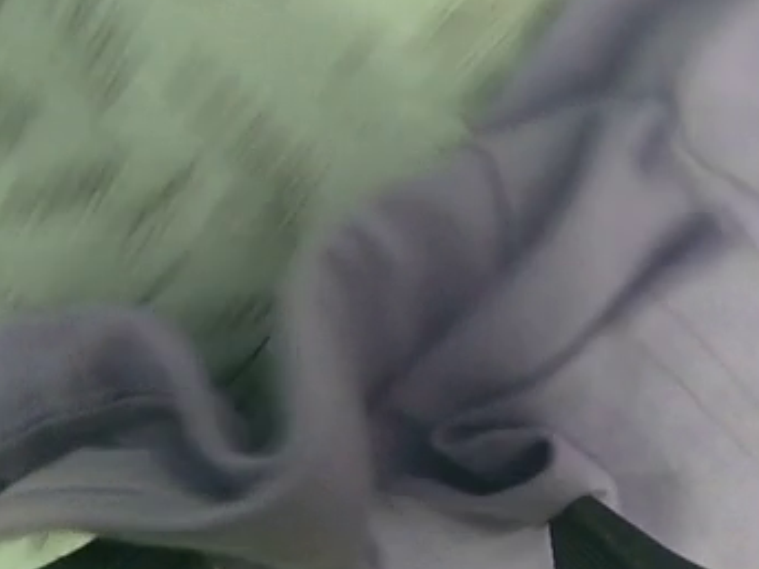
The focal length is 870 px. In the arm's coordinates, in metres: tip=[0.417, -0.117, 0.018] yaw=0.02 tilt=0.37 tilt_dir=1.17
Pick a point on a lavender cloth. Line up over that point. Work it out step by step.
Lavender cloth: at (753, 280)
Going straight down, the gripper lands at: (377, 502)
Offset right in the picture ≈ 0.061 m
Offset up in the picture ≈ 0.038 m
Picture right, in the arm's axes = (cos(yaw), sin(yaw)) = (cos(0.02), sin(0.02)) = (1.000, 0.020)
Picture up, in the arm's axes = (-sin(yaw), cos(yaw)) = (-0.020, 1.000)
Move = offset right × picture right + offset up × picture up = 0.061 × (1.000, 0.020) + 0.038 × (-0.020, 1.000) = (0.060, 0.039) m
New position = tip + move = (0.417, -0.117) + (0.060, 0.039) = (0.477, -0.078) m
Distance to move = √(0.060² + 0.039²) = 0.072 m
Lined up already (within 0.02 m)? 0.072 ≥ 0.02, so no
